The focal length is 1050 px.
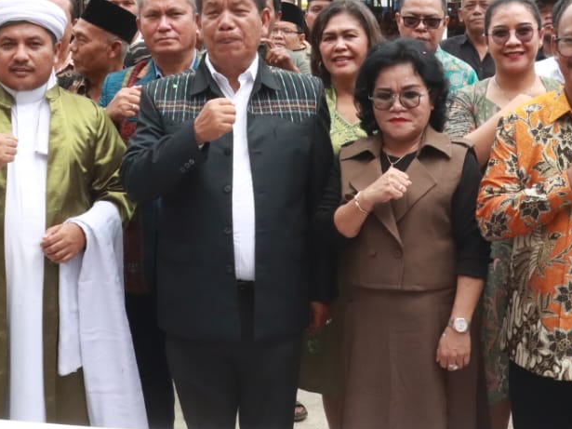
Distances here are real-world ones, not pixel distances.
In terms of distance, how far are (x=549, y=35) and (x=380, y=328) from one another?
18.5 feet

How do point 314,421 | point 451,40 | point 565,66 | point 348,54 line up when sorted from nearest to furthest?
1. point 565,66
2. point 348,54
3. point 314,421
4. point 451,40

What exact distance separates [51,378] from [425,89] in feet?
4.21

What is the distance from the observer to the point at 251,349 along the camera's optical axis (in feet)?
9.31

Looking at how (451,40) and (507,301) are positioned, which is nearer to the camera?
(507,301)

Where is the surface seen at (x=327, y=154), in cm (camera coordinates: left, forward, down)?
(-12, 295, -17)

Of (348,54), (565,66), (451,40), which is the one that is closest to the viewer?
(565,66)

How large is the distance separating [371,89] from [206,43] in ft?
1.53

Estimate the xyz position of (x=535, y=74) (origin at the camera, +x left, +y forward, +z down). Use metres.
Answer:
(-0.84, 3.55, -0.47)

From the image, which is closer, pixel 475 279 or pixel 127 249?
pixel 475 279

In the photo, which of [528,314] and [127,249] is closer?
[528,314]

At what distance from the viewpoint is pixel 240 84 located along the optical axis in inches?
115

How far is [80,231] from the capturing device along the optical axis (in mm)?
2830

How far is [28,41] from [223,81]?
55 centimetres

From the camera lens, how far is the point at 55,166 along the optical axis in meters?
2.89

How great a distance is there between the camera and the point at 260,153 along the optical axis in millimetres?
2818

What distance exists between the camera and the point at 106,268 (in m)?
2.89

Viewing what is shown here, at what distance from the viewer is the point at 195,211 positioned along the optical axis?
2.82 meters

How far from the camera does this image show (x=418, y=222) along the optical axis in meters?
2.79

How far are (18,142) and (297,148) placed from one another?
0.77m

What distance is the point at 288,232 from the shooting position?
2825 mm

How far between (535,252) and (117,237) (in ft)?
3.70

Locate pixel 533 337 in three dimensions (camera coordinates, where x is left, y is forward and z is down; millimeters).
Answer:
(-618, 2703, 303)
